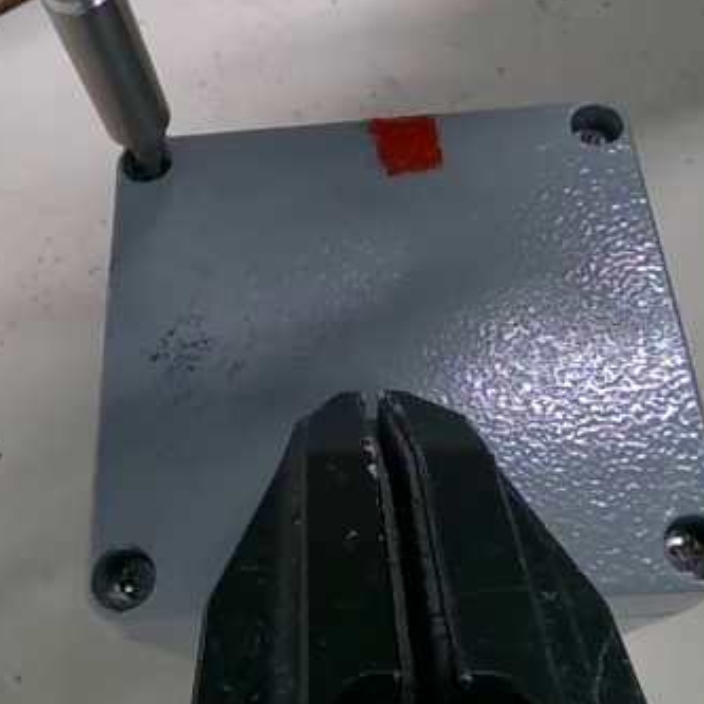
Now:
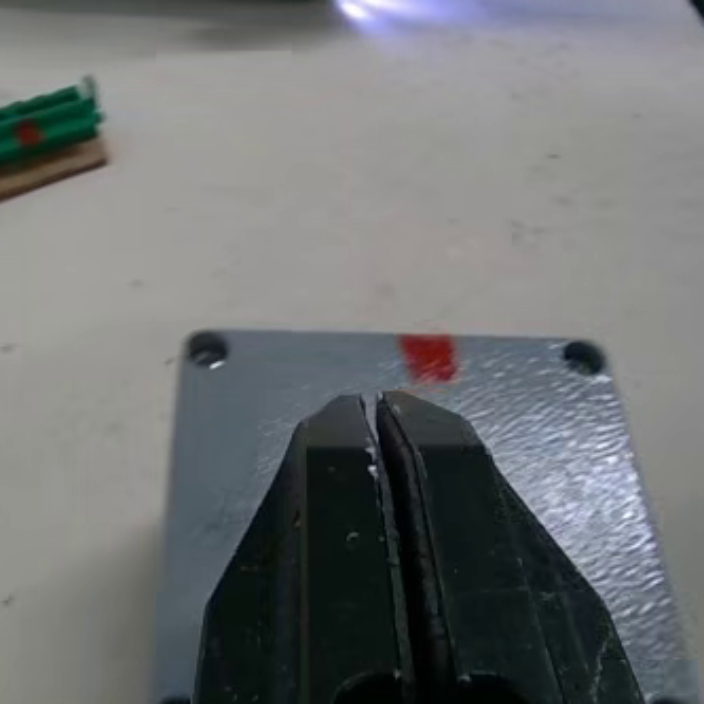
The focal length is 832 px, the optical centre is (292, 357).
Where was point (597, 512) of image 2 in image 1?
[609, 307]
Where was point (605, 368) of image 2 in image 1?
[624, 135]
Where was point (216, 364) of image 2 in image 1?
[157, 180]
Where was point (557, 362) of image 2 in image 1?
[563, 133]
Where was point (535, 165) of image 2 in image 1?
out of view
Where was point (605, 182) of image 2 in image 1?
out of view
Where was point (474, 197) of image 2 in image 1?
out of view
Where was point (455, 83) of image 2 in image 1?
out of view
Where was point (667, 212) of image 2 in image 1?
out of view
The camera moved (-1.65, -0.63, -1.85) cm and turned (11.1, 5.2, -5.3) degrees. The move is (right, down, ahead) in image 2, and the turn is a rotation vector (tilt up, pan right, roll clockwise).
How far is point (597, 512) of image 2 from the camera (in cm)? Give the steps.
Match in image 1: (609, 307)
Lens distortion: small
With the camera's turn undone = (609, 307) rotated by (-11.1, -5.2, 5.3) degrees = (524, 494)
Parallax in x = 524 − 597 = -73 px
Pixels from centre = 524 − 292 = 232 px
Depth = (focal length × move right − pixels from centre × move ahead) / parallax = (832 × (-1.65) − 232 × (-1.85)) / (-73) = (-1372.8 − (-429.2)) / (-73) = -943.6 / (-73) = 12.9 cm
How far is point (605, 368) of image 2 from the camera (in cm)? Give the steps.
Match in image 1: (624, 135)
Lens distortion: small
With the camera's turn undone = (624, 135) rotated by (-11.1, -5.2, 5.3) degrees = (542, 331)
Parallax in x = 542 − 605 = -63 px
Pixels from centre = 542 − 292 = 250 px
Depth = (focal length × move right − pixels from centre × move ahead) / parallax = (832 × (-1.65) − 250 × (-1.85)) / (-63) = (-1372.8 − (-462.5)) / (-63) = -910.3 / (-63) = 14.4 cm
